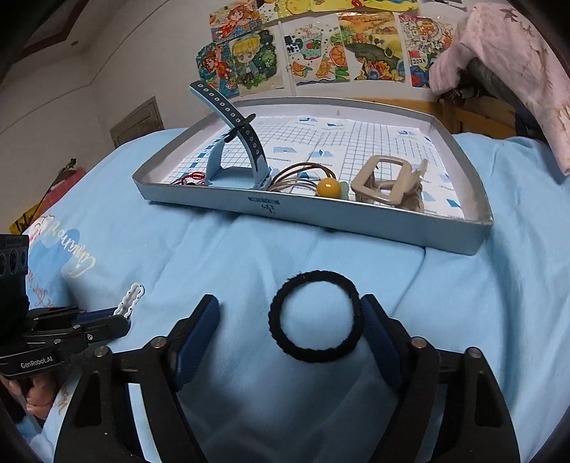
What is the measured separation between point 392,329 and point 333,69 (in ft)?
3.46

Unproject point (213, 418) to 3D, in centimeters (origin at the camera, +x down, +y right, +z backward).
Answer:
(9.6, -3.9, -8.4)

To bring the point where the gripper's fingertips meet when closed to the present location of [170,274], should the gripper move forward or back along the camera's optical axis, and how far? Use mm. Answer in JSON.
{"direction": "forward", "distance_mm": 31}

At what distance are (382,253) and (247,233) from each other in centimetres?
9.8

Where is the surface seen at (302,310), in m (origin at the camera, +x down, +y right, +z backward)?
(0.039, 0.009, -0.119)

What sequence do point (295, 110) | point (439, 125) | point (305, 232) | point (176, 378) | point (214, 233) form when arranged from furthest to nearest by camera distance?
point (295, 110) > point (439, 125) > point (214, 233) > point (305, 232) > point (176, 378)

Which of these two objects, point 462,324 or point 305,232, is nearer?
point 462,324

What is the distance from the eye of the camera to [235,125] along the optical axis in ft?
0.44

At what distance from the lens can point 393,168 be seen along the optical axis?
0.19m

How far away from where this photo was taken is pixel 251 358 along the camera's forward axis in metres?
0.10

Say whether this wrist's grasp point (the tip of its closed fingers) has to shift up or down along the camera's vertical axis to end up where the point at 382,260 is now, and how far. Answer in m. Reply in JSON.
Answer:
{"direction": "up", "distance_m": 0.024}

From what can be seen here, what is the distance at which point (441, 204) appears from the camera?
15.4cm

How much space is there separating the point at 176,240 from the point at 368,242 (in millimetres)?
164

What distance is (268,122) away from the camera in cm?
30.2

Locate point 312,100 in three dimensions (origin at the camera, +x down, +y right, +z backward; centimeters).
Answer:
(-22.8, 4.2, -30.4)

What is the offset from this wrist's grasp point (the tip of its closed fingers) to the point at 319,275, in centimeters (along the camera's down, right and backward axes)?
(-1.5, 1.9, -0.3)

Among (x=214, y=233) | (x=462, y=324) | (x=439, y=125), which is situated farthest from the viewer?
(x=439, y=125)

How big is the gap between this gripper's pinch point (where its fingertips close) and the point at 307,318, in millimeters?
18

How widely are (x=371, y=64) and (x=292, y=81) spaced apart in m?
0.38

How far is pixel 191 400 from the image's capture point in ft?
0.30

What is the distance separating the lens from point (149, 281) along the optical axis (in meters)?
0.16

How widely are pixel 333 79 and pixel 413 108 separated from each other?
0.38 metres

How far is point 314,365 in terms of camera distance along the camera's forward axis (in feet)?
0.33

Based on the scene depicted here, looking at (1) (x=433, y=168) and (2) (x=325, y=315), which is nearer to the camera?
(2) (x=325, y=315)

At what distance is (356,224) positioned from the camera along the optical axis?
0.14 metres

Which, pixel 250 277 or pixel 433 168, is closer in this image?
pixel 250 277

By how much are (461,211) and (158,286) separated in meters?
0.27
